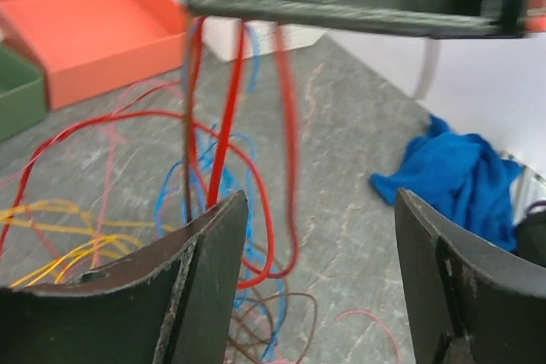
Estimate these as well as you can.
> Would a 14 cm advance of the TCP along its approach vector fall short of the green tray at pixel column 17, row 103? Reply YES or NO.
YES
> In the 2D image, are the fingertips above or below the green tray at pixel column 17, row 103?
below
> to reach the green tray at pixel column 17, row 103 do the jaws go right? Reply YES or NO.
NO
